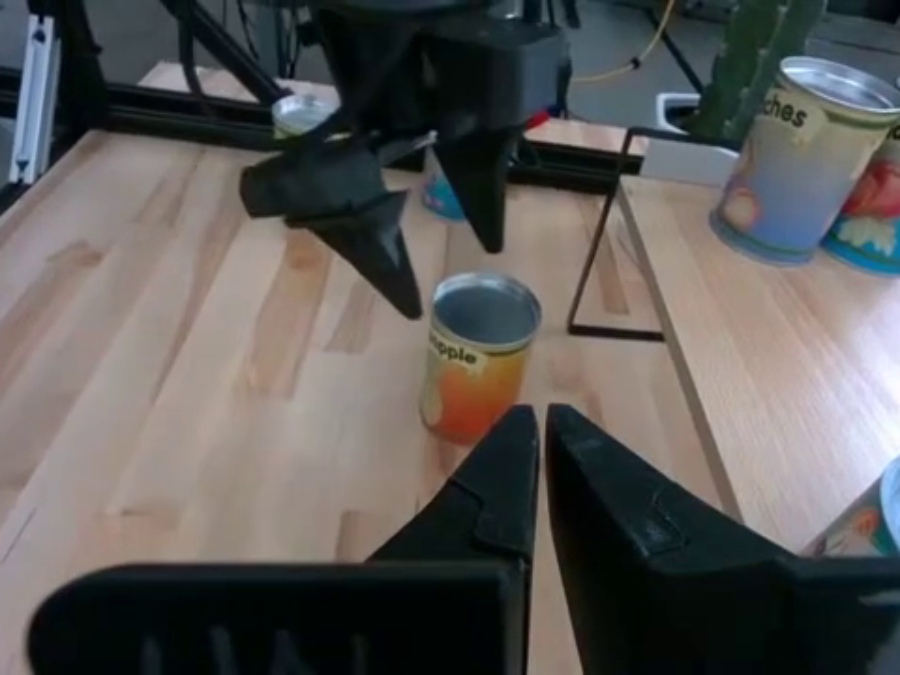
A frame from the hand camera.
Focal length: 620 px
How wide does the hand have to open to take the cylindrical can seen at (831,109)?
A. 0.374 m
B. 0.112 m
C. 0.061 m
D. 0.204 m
C.
